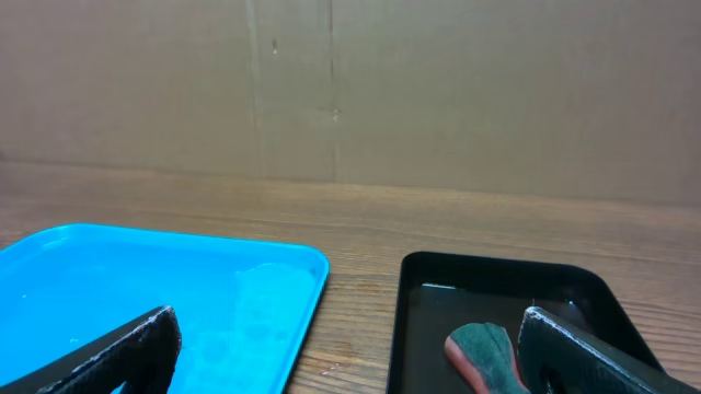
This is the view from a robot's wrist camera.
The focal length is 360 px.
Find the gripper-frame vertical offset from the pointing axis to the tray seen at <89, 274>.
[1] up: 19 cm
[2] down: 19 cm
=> 2
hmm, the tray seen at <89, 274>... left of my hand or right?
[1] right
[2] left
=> 2
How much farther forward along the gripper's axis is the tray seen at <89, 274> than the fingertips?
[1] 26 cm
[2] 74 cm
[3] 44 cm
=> 1
